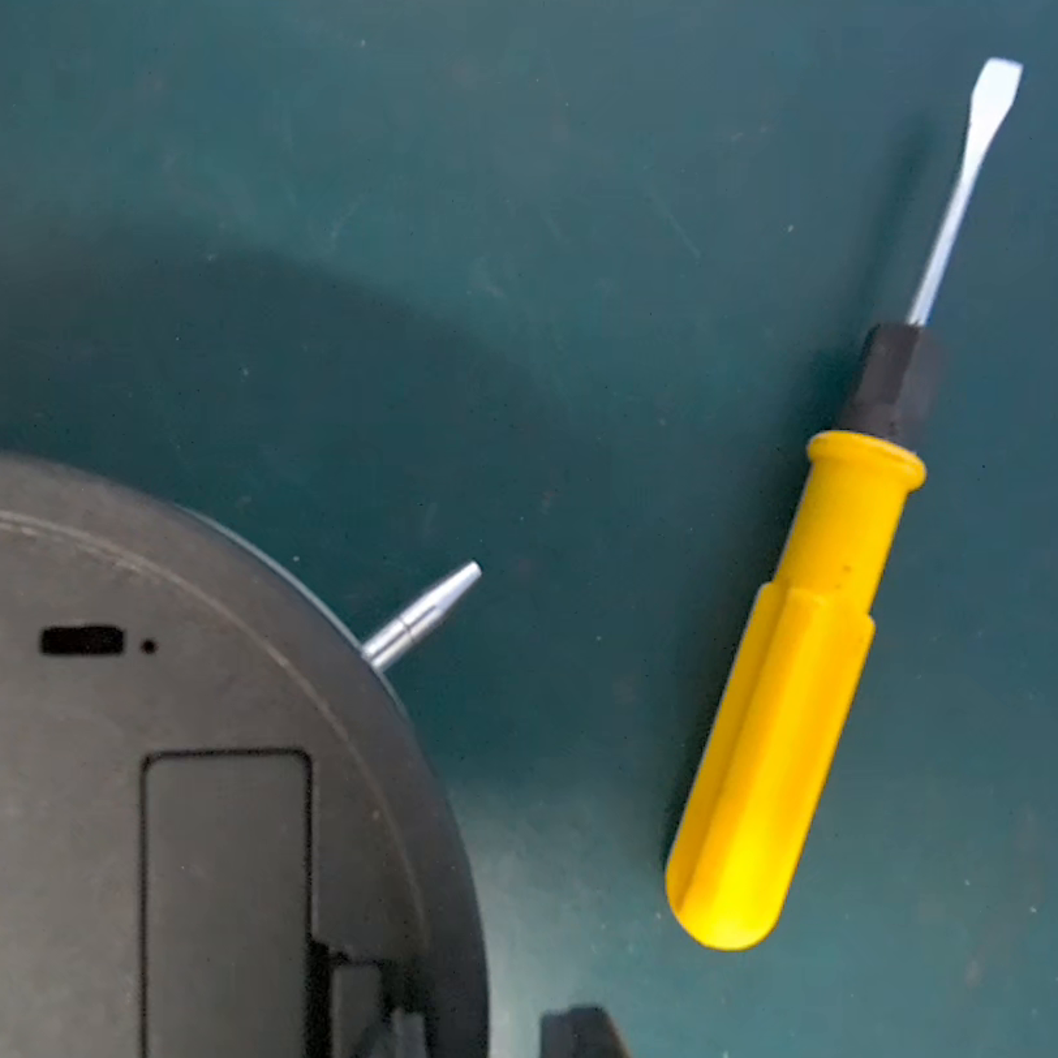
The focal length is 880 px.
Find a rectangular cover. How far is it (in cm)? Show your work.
Pixel: (224, 1031)
Opposite edges: (142, 1033), (311, 1032)
Size in pixels = √((311 - 142)² + (1033 - 1032)²) = 169 px
Physical size ≈ 1.8 cm
Depth = focal length × physical size / size in pixels = 880 × 1.8 / 169 = 9.4 cm
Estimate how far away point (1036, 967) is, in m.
0.17
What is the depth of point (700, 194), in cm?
15.5
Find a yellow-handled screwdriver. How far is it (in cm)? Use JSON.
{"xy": [792, 719], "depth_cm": 14.4}
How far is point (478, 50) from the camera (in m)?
0.15
